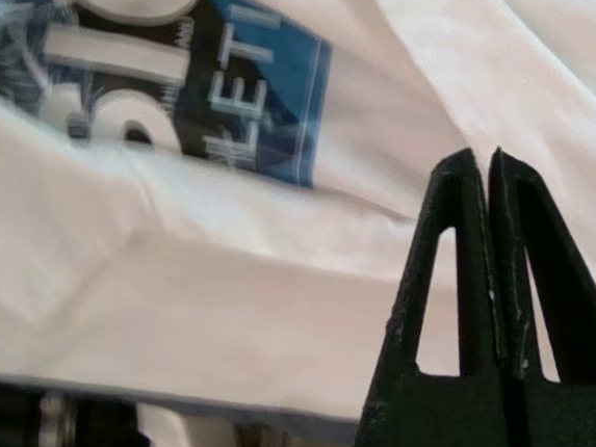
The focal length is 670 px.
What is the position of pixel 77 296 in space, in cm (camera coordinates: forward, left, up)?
(26.2, 7.7, -2.6)

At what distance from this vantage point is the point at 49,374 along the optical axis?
0.286m

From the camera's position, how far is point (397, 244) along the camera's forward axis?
23.9cm

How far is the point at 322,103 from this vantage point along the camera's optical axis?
0.232m

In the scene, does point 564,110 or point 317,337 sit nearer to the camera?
point 564,110

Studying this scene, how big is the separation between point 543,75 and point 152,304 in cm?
16.3

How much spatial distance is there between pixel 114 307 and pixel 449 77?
151 millimetres

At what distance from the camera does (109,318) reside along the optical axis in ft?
0.882

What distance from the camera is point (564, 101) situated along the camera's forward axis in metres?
0.200

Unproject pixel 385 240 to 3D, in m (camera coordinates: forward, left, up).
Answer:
(0.240, -0.032, -0.006)

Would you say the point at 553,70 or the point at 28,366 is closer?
the point at 553,70

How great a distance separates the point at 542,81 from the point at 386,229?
0.076m

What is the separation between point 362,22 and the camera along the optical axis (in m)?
0.209

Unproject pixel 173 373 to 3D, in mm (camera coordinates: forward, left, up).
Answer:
(276, 47, -58)

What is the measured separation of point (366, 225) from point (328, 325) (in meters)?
0.044

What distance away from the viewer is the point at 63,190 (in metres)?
0.235

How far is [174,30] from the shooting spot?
9.01 inches

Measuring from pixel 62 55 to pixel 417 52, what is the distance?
0.118 m

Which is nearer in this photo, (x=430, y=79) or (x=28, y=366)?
(x=430, y=79)

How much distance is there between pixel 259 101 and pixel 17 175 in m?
0.080

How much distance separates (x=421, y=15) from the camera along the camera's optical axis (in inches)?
7.85
